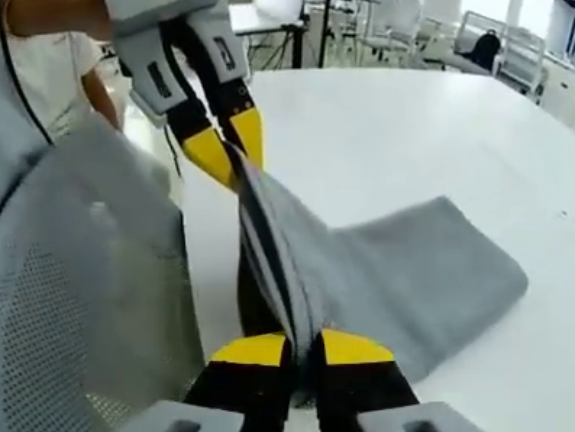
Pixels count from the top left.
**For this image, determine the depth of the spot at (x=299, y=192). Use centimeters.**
40.1

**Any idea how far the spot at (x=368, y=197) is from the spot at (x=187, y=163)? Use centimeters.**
26.9

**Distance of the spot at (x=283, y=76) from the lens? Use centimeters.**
73.8

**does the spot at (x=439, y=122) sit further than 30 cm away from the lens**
yes

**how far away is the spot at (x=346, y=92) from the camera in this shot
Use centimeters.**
67.2

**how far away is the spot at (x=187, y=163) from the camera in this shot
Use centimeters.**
44.3

